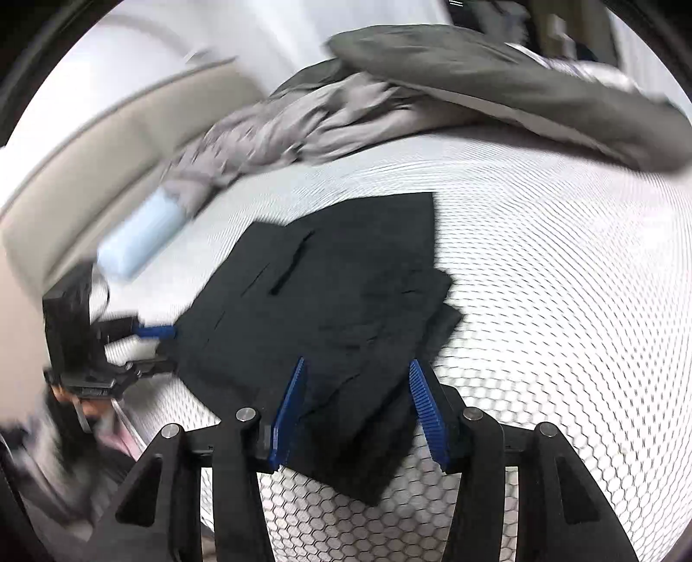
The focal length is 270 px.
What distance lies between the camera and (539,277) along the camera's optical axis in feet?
0.638

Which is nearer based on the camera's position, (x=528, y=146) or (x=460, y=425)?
(x=460, y=425)

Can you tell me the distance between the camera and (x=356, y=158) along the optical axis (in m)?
0.555

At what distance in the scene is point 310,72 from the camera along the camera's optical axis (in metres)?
0.764

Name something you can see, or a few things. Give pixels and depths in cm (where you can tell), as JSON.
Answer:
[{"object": "blanket", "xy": [389, 100], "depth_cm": 50.9}, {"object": "pants", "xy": [346, 324]}]

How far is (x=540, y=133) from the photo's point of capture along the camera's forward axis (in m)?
0.321

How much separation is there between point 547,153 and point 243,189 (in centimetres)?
79.4

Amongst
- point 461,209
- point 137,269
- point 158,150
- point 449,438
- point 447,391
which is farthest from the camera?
point 158,150

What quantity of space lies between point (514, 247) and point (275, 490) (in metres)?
0.296

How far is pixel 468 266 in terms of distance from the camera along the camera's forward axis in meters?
0.234

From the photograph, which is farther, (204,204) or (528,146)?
(204,204)

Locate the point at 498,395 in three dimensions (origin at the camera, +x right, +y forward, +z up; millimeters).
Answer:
(95, 149, -65)

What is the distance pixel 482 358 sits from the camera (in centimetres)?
17.2

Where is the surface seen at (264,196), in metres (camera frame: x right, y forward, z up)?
(-0.219, 0.594, 0.247)

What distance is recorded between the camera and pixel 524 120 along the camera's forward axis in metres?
0.321

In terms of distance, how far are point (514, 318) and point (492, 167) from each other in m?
0.293

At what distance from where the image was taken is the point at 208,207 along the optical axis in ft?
2.518

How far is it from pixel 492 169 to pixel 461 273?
9.43 inches
